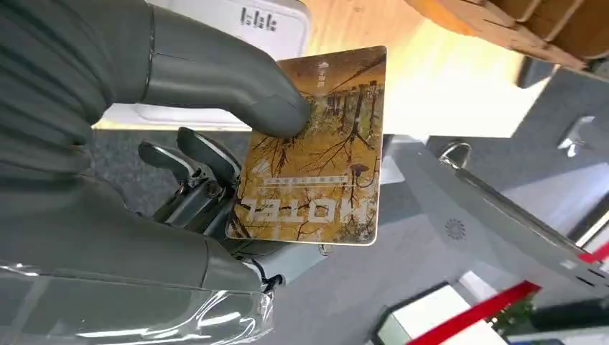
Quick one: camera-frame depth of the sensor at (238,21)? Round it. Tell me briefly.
The sensor at (238,21) sits 0.18 meters from the camera.
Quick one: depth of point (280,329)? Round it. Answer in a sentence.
The distance from the camera to point (280,329) comes out to 2.32 meters.
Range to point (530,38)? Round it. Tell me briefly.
Point (530,38) lies at roughly 0.18 meters from the camera.
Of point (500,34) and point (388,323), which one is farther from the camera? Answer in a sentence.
Of point (388,323) and point (500,34), the more remote from the camera is point (388,323).
